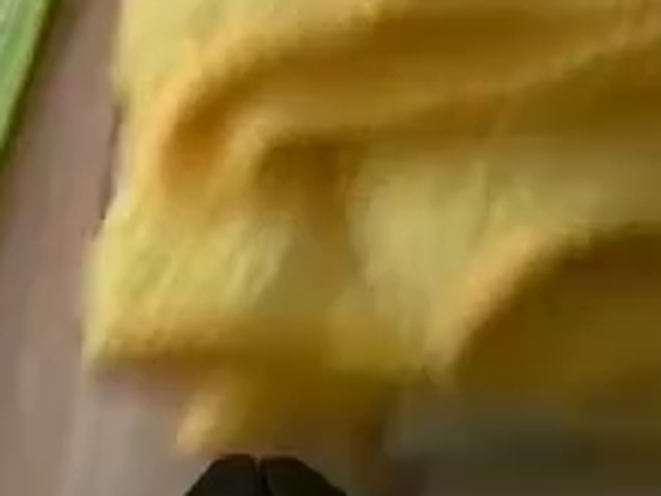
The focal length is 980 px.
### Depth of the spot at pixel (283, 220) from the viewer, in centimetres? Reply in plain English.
From the viewpoint of this photo, the spot at pixel (283, 220) is 9.9 centimetres away.

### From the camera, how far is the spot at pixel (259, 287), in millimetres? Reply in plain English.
The distance from the camera to the spot at pixel (259, 287) is 95 millimetres.

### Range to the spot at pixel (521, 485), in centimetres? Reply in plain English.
From the viewpoint of this photo, the spot at pixel (521, 485) is 10.4 centimetres away.

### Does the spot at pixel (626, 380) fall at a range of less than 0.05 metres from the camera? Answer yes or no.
No.

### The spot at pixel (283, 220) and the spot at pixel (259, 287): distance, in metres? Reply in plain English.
distance from the spot at pixel (283, 220) to the spot at pixel (259, 287) is roughly 0.008 metres

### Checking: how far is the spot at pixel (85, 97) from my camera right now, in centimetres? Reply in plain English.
The spot at pixel (85, 97) lies at roughly 13.8 centimetres from the camera.

